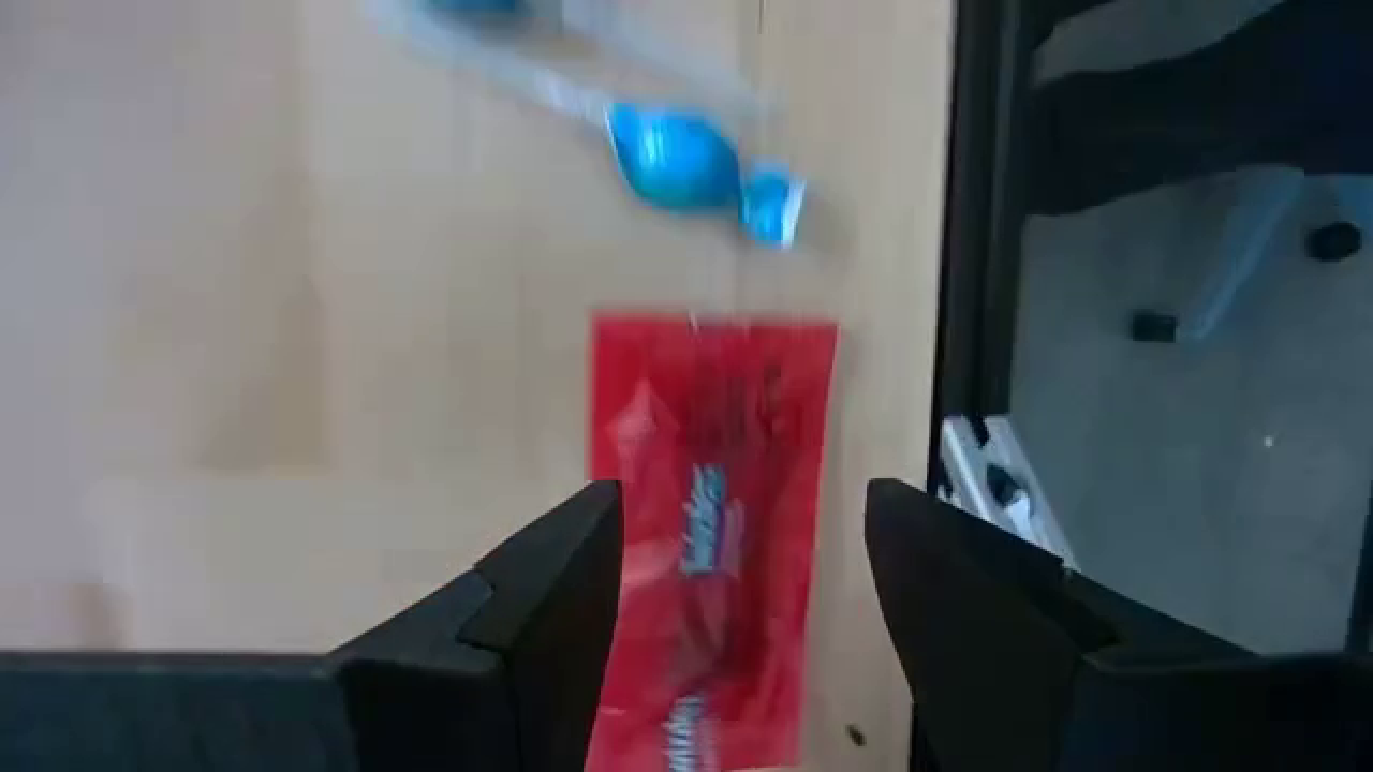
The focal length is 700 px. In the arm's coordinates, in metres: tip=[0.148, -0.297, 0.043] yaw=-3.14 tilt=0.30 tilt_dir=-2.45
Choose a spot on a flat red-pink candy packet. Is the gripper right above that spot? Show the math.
Flat red-pink candy packet: at (709, 539)
Going straight down, the gripper lands at: (679, 439)
Error right in the picture ≈ 0.007 m
Error up in the picture ≈ -0.025 m
Picture right, in the arm's axes = (cos(yaw), sin(yaw)) = (cos(-3.14), sin(-3.14)) = (-1.000, -0.002)
Picture up, in the arm's axes = (-sin(yaw), cos(yaw)) = (0.002, -1.000)
Move = error right · picture right + error up · picture up = 0.007 · (-1.000, -0.002) + (-0.025) · (0.002, -1.000) = (-0.007, 0.025) m
New position = tip + move = (0.148, -0.297) + (-0.007, 0.025) = (0.141, -0.272) m
Length of the move = √((-0.007)² + 0.025²) = 0.026 m
Lined up (within 0.02 m)? 0.026 ≥ 0.02, so no
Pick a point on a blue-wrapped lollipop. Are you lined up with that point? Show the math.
Blue-wrapped lollipop: at (698, 159)
Going straight down, the gripper lands at: (679, 439)
Error right in the picture ≈ 0.002 m
Error up in the picture ≈ 0.061 m
Picture right, in the arm's axes = (cos(yaw), sin(yaw)) = (cos(-3.14), sin(-3.14)) = (-1.000, -0.002)
Picture up, in the arm's axes = (-sin(yaw), cos(yaw)) = (0.002, -1.000)
Move = error right · picture right + error up · picture up = 0.002 · (-1.000, -0.002) + 0.061 · (0.002, -1.000) = (-0.002, -0.061) m
New position = tip + move = (0.148, -0.297) + (-0.002, -0.061) = (0.146, -0.358) m
Length of the move = √((-0.002)² + (-0.061)²) = 0.061 m
Lined up (within 0.02 m)? 0.061 ≥ 0.02, so no
